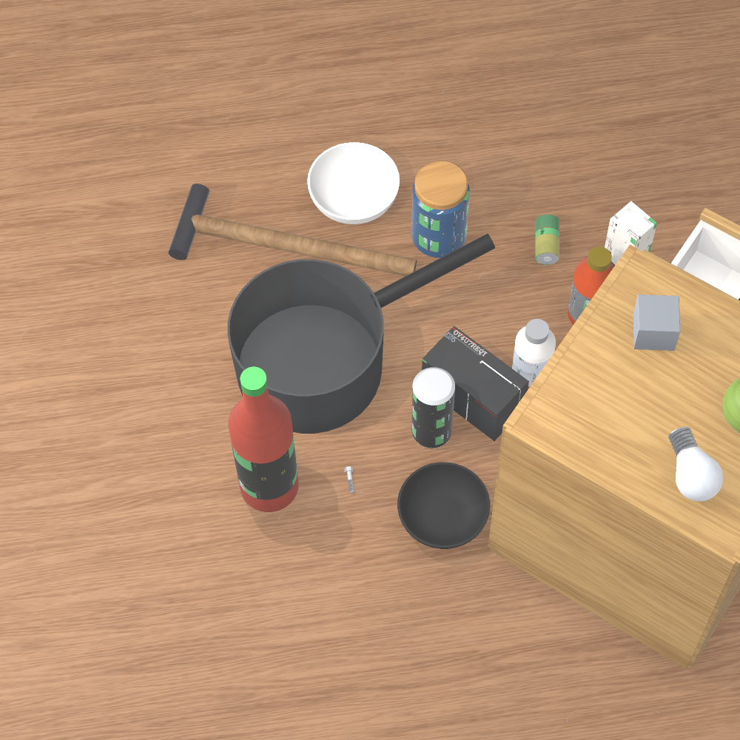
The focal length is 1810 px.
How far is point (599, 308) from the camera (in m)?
2.050
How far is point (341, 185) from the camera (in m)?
2.543
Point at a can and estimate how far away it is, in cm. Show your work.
Pixel: (433, 407)
Endpoints: (412, 407), (453, 408)
Size in the image = √((453 - 412)² + (408 - 407)²) = 41 px
Physical size ≈ 5.1 cm
Depth = focal length · physical size / size in the image = 1810 · 5.1 / 41 = 225.1 cm
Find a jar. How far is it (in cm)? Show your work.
Pixel: (439, 209)
Endpoints: (412, 208), (468, 209)
Size in the image = √((468 - 412)² + (209 - 208)²) = 56 px
Physical size ≈ 7.4 cm
Depth = focal length · physical size / size in the image = 1810 · 7.4 / 56 = 239.2 cm
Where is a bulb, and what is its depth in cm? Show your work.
Pixel: (694, 468)
Endpoints: (670, 442), (713, 495)
Size in the image = √((713 - 670)² + (495 - 442)²) = 68 px
Physical size ≈ 7.6 cm
Depth = focal length · physical size / size in the image = 1810 · 7.6 / 68 = 202.3 cm
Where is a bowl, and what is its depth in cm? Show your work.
Pixel: (443, 505)
Endpoints: (444, 462), (444, 548)
Size in the image = 548 - 462 = 86 px
Physical size ≈ 11.1 cm
Depth = focal length · physical size / size in the image = 1810 · 11.1 / 86 = 233.6 cm
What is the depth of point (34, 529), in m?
2.313
